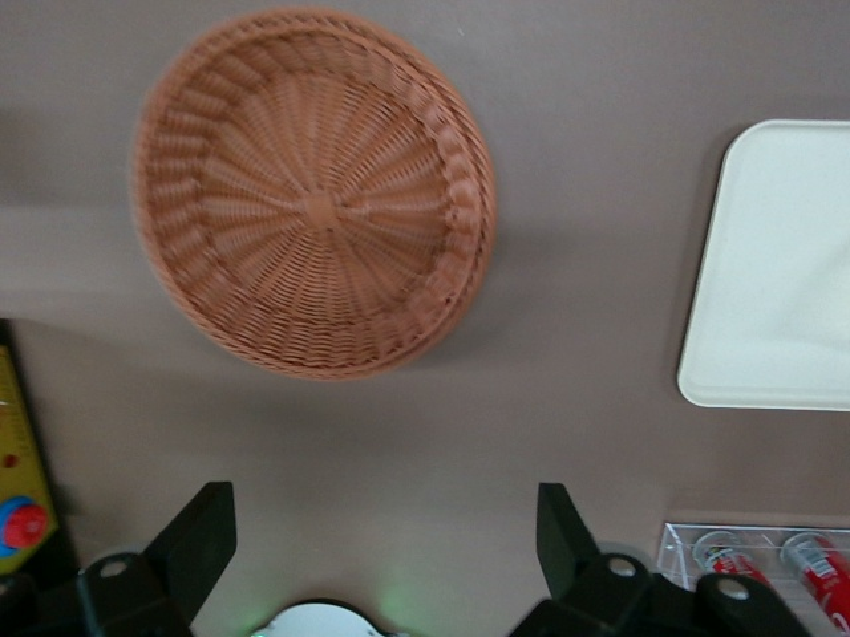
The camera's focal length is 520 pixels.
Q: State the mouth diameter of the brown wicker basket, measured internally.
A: 10.8 inches
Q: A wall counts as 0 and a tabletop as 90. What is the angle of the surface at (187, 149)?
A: 34°
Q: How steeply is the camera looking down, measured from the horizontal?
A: 69°
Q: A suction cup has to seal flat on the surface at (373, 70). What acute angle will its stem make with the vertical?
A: 58°
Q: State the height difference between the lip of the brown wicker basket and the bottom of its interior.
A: 1.9 inches
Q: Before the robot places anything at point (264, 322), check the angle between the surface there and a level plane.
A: 51°
